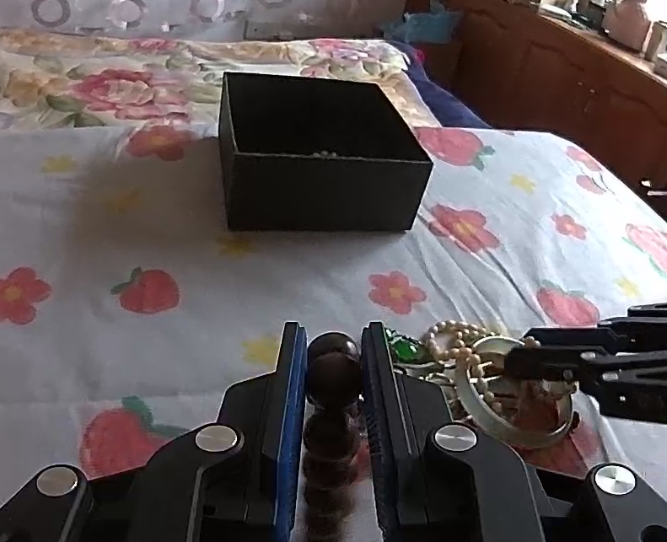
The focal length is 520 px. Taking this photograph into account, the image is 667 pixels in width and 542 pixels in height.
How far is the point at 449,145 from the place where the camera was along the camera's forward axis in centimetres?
47.1

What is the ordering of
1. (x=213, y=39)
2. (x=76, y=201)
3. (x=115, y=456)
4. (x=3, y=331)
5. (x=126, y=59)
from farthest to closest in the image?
(x=213, y=39) > (x=126, y=59) > (x=76, y=201) > (x=3, y=331) > (x=115, y=456)

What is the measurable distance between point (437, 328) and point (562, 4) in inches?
72.85

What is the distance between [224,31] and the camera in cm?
196.6

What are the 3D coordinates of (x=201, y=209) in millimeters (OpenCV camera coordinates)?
(-86, -39, 330)

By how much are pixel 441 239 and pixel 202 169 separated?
179 mm

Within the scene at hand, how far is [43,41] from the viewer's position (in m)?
1.086

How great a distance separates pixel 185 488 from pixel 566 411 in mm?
230

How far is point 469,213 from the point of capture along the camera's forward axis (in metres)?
0.390

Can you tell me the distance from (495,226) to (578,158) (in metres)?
0.223

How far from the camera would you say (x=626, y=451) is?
24.1 cm

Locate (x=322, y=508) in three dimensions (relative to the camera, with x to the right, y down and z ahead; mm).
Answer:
(-3, 66, 132)

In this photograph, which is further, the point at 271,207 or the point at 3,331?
the point at 271,207

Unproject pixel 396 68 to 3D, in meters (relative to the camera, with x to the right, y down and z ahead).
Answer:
(0.171, -0.540, 1.313)

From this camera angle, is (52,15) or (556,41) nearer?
(556,41)

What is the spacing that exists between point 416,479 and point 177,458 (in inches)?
1.48

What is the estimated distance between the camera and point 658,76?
1.209 metres

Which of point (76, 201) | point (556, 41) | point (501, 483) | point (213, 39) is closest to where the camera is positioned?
point (501, 483)

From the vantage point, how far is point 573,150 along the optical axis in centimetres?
53.4

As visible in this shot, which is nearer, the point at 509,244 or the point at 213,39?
the point at 509,244

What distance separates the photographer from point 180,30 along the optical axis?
1888mm

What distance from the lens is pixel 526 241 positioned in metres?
0.374

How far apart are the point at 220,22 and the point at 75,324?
2.014m
